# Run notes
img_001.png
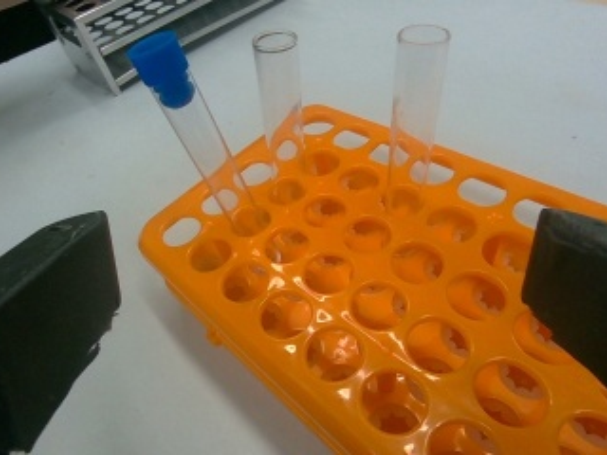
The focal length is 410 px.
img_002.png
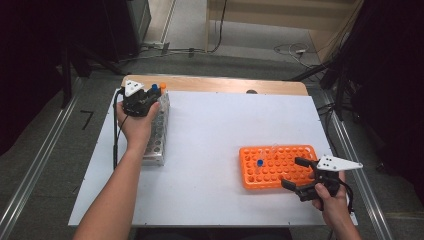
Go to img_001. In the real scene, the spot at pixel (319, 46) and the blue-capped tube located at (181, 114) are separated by twenty-eight centimetres, point to point.
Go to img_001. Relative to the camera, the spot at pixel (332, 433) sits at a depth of twelve centimetres.
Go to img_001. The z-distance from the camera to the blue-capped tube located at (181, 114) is fourteen centimetres.
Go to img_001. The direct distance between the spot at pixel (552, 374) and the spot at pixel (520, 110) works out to twenty-one centimetres.
